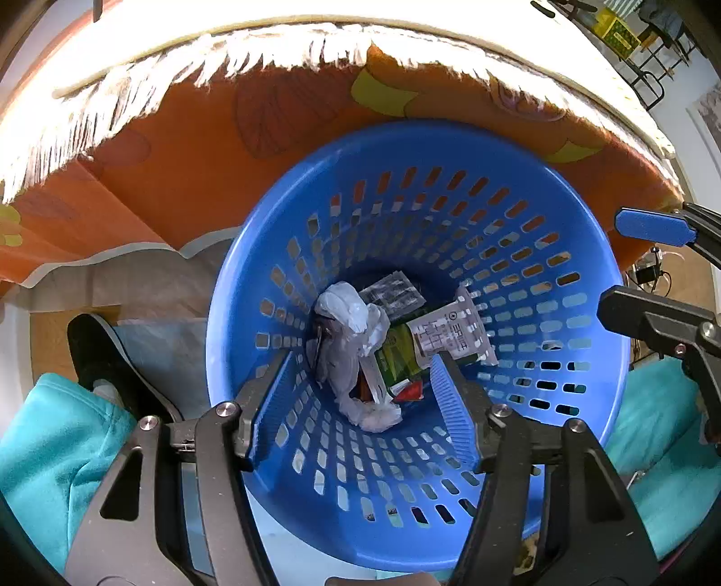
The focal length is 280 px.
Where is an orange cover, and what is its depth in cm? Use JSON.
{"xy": [203, 157], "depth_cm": 10.9}
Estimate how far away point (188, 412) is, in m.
0.31
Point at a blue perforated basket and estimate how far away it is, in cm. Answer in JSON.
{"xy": [563, 315], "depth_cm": 18.4}
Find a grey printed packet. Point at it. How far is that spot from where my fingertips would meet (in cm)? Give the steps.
Where the fingertips would meet: pixel (360, 358), depth ≈ 13.1 cm
Grey printed packet: pixel (394, 290), depth ≈ 33.1 cm
Ahead = object depth − fingertip depth = 33.1 − 13.1 = 20.0 cm
Right of the fingertips ≈ 4.0 cm
Down from the fingertips ≈ -2.8 cm
Straight-line distance = √(ahead² + right² + down²) = √(20.0² + 4.0² + (-2.8)²) = 20.6 cm
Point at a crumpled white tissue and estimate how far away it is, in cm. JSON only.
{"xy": [355, 325], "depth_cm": 27.5}
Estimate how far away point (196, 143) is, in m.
0.10
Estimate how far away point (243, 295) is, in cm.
10.5
